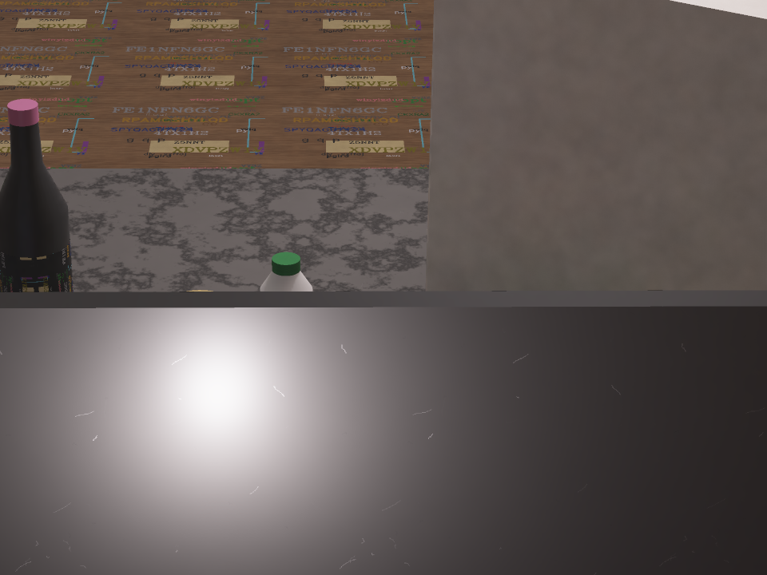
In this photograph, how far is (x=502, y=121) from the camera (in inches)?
76.51

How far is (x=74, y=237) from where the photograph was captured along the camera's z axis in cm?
237.5

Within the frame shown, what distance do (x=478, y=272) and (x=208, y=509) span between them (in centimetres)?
85.7

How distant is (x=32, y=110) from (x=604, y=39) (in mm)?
566

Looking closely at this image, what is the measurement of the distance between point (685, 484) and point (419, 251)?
1159 mm

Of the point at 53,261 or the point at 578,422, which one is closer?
the point at 578,422

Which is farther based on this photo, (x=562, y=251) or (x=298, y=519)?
(x=562, y=251)

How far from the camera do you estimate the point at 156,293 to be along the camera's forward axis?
116.3 centimetres

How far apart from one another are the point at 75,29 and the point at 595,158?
3343mm

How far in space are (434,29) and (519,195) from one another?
18.4cm

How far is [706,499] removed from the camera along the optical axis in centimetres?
122.4

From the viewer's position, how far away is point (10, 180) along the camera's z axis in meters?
1.982

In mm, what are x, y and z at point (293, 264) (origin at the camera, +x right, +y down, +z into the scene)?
(-94, -24, 2063)

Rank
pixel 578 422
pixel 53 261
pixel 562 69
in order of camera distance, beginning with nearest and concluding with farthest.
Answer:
pixel 578 422, pixel 562 69, pixel 53 261

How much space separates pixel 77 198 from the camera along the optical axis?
97.34 inches

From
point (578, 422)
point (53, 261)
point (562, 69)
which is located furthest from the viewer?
point (53, 261)

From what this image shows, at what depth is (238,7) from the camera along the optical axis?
5.216 m

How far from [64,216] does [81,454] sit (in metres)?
0.843

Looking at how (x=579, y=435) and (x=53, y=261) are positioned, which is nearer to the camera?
(x=579, y=435)

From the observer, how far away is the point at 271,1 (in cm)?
525.9

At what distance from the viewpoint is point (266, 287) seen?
2.077m

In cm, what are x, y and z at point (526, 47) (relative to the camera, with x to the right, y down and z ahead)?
(13.8, -23.0, 189.6)

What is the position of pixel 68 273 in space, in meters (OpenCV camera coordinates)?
(-0.325, -0.014, 2.036)
